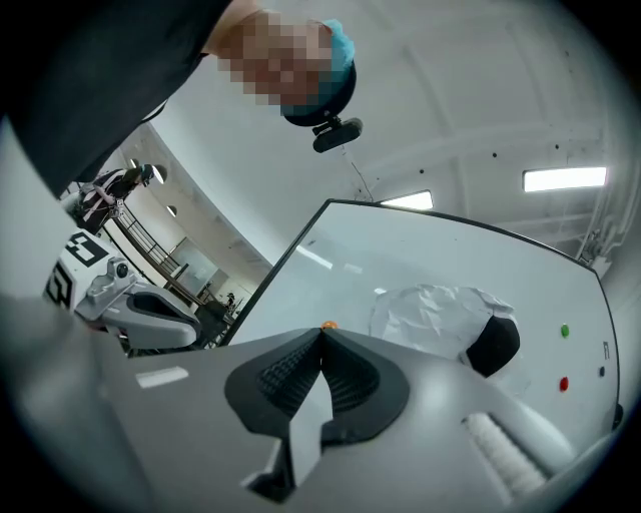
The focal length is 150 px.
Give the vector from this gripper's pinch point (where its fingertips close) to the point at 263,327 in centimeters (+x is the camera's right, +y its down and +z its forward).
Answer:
(-10.5, 8.7, 15.7)

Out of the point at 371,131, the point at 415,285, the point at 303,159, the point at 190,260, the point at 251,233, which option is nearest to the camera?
the point at 415,285

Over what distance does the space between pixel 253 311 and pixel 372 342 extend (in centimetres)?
28.2

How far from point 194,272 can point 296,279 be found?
579.1 centimetres

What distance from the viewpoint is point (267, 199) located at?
2503 millimetres

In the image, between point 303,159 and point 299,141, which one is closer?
point 299,141

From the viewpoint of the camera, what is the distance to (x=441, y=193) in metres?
1.880

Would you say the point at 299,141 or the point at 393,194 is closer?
the point at 299,141

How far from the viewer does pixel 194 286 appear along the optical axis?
4.009 meters

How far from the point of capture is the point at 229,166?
1910mm

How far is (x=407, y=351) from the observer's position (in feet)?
0.198

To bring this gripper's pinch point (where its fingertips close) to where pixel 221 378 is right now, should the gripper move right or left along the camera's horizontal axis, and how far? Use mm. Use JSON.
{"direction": "left", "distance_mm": 28}

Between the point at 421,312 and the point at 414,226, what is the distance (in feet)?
0.769

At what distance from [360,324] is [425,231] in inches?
11.18

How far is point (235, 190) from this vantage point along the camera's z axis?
2.147m

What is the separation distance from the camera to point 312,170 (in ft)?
7.920

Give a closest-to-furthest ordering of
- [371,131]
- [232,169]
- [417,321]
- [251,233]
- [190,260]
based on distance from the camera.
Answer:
[417,321] < [371,131] < [232,169] < [251,233] < [190,260]

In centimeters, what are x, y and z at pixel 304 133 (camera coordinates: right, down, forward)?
(-26.6, -184.3, 194.8)

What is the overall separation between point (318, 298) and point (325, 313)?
0.034 m

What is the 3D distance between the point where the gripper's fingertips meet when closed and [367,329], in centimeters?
16.3

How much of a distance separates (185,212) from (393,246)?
4.851 meters

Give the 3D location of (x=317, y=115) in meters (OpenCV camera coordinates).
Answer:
(-0.008, -0.259, 0.224)

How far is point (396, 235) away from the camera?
351 millimetres

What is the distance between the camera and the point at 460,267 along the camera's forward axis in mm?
256

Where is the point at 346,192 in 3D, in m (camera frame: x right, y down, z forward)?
(0.433, -1.124, 2.638)

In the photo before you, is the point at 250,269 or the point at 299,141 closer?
the point at 299,141

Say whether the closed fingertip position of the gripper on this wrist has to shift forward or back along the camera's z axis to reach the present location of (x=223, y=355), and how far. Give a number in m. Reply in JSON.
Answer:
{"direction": "back", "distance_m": 0.053}
